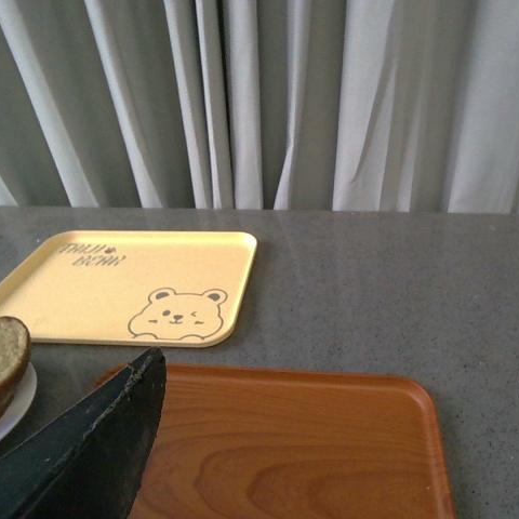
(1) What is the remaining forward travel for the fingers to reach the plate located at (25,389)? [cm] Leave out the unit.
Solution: 18.8
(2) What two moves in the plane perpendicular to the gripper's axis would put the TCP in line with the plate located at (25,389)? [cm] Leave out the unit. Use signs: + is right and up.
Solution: -25.3, -20.9
